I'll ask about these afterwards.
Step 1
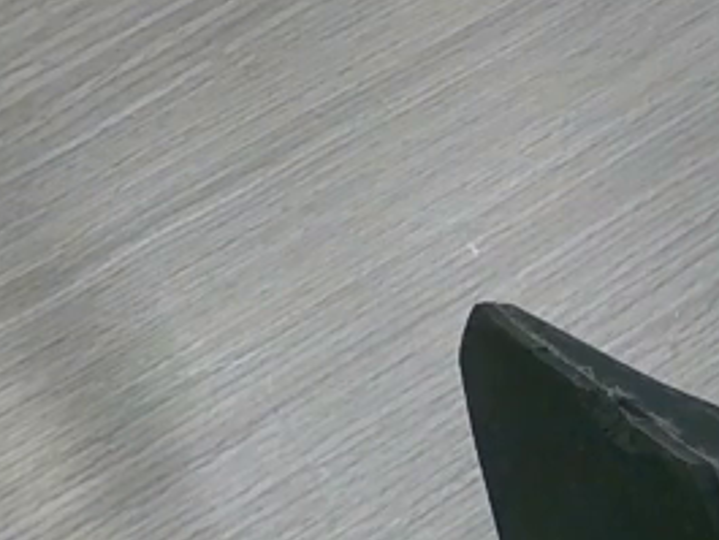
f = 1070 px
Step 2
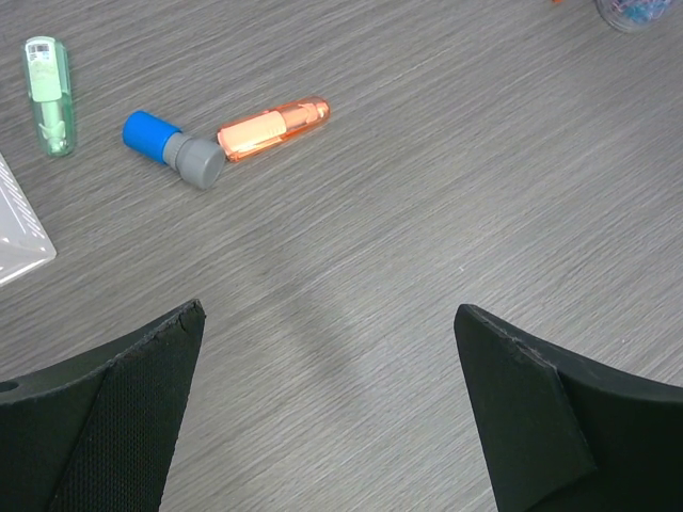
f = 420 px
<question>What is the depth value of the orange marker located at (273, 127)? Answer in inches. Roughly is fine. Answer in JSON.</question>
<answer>{"answer_in": 12}</answer>
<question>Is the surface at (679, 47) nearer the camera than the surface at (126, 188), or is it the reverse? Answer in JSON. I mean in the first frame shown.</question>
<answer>{"answer": "surface at (126, 188)"}</answer>
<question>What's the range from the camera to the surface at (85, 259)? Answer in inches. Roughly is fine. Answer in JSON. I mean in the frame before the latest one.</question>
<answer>{"answer_in": 12}</answer>
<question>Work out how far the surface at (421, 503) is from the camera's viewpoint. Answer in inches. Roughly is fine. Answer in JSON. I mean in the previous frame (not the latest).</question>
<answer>{"answer_in": 13}</answer>
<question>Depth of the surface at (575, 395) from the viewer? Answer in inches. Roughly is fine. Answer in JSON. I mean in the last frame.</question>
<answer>{"answer_in": 3}</answer>
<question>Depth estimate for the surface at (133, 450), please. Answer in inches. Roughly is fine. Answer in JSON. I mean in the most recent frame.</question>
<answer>{"answer_in": 4}</answer>
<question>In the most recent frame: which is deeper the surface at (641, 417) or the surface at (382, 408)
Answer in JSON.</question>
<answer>{"answer": "surface at (382, 408)"}</answer>
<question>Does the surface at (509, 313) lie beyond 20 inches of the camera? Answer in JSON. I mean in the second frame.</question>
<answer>{"answer": false}</answer>
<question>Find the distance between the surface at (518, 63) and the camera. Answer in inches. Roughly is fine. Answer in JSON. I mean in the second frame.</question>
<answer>{"answer_in": 14}</answer>
